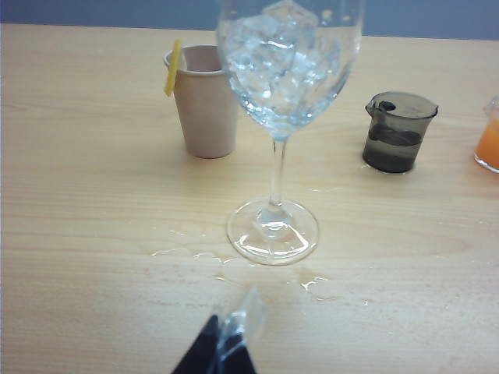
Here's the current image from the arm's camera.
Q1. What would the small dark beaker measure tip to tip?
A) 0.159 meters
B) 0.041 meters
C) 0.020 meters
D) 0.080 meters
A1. D

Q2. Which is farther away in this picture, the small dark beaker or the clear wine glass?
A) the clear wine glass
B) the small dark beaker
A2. B

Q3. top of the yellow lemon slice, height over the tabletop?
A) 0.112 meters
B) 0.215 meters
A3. A

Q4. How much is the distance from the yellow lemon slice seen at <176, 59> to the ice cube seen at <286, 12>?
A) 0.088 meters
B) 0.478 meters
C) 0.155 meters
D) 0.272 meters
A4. C

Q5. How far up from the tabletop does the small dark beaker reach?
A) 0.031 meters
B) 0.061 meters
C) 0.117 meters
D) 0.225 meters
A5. B

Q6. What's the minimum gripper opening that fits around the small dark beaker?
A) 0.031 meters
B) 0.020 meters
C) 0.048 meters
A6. C

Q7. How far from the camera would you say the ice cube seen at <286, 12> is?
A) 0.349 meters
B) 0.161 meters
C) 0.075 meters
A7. B

